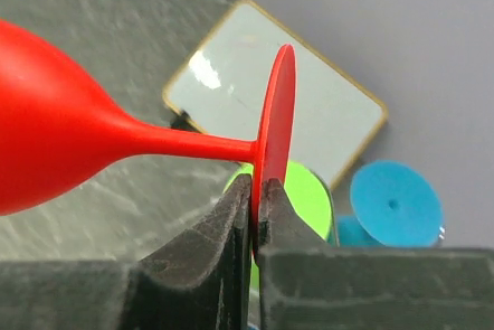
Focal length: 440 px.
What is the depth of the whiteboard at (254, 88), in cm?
69.2
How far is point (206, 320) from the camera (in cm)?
5.1
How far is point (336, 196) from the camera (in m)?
0.740
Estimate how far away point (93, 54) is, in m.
0.709
